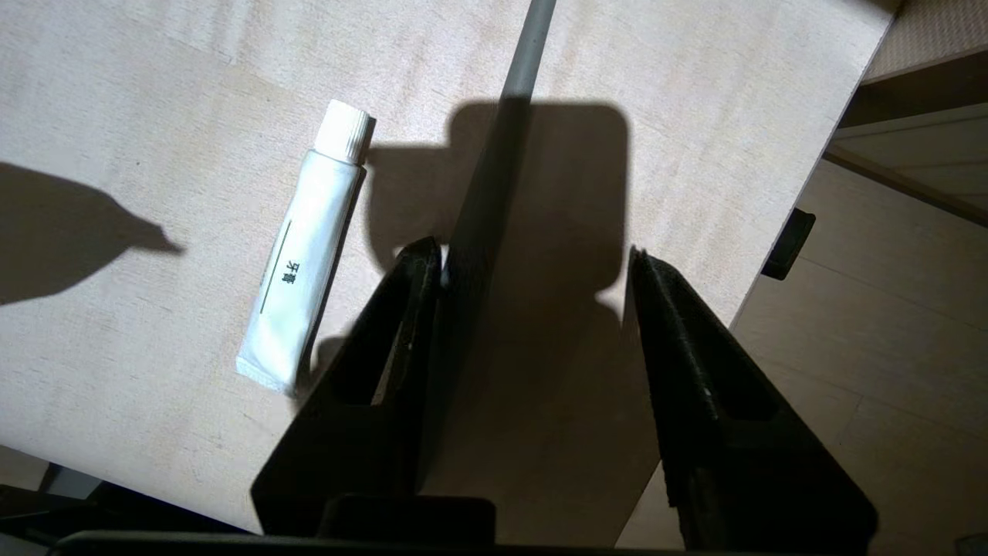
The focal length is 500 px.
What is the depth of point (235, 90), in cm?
11.8
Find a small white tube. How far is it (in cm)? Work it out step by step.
Pixel: (305, 255)
Endpoints: (265, 386), (353, 107)
Size in the image = √((353 - 265)² + (386 - 107)²) = 293 px
Actual size ≈ 7.3 cm
Depth = focal length · actual size / size in the image = 500 · 7.3 / 293 = 12.5 cm
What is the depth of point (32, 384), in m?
0.128
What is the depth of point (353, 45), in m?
0.118
